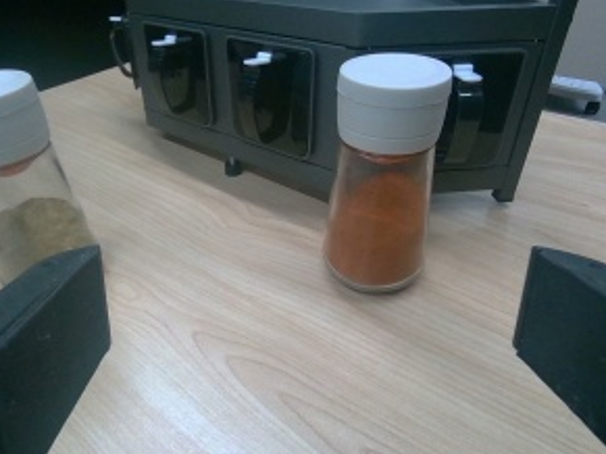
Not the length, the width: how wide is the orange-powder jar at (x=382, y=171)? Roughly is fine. The orange-powder jar at (x=382, y=171): about 6 centimetres.
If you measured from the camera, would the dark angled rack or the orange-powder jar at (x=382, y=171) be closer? Looks like the orange-powder jar.
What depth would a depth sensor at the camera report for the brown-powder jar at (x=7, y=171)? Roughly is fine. Roughly 26 centimetres from the viewpoint.
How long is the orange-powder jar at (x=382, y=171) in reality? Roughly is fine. Approximately 15 centimetres.
